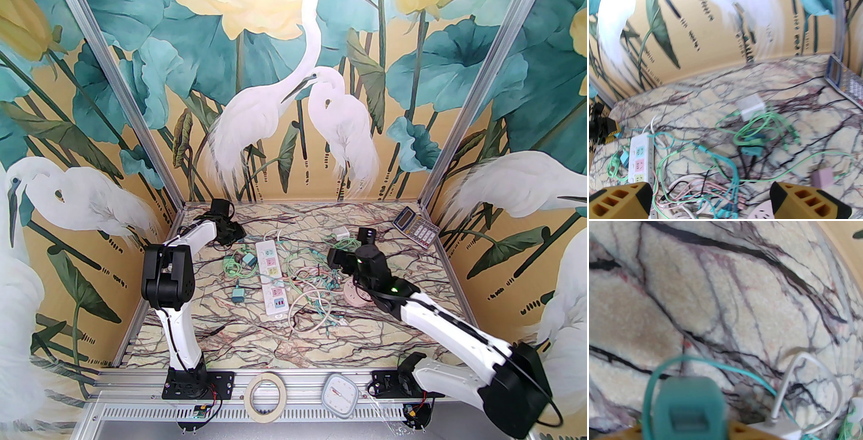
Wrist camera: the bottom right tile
Guess how far the teal plug at (689,404) is from the lens. No need to be exact. Answer in a sentence. Answer: From where the picture was taken, the teal plug at (689,404) is about 0.06 m away.
Estimate how far from the lens the point at (811,416) is. No need to be exact. Answer in a sentence. Answer: Measured from the camera, the point at (811,416) is 0.24 m away.
Looking at this photo, what's the depth of the point at (614,384)? No need to be exact. Answer in a sentence. Answer: In camera coordinates, the point at (614,384) has a depth of 0.11 m.
What's the range from the camera to the point at (608,400)? No need to be exact. Answer in a sentence. Answer: By my estimate, the point at (608,400) is 0.11 m from the camera.
What's the distance to the point at (836,323) from the camera position? No need to be exact. Answer in a sentence. Answer: By my estimate, the point at (836,323) is 0.25 m from the camera.
Using depth, how far is the point at (685,340) from the teal plug at (689,404)? No need to be exact. Answer in a sentence. Answer: The segment joining the point at (685,340) and the teal plug at (689,404) has a length of 0.08 m.
